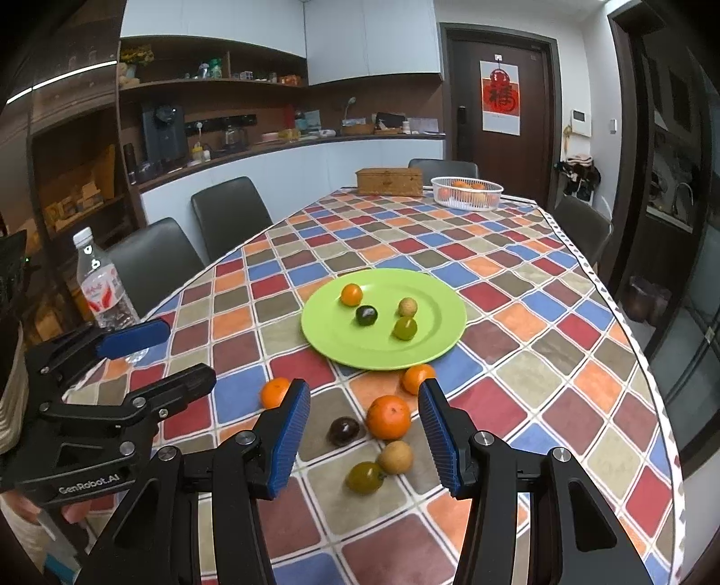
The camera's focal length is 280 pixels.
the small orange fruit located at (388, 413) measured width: 1.5 in
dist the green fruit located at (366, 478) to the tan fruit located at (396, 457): 1.2 in
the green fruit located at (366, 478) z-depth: 7.3 in
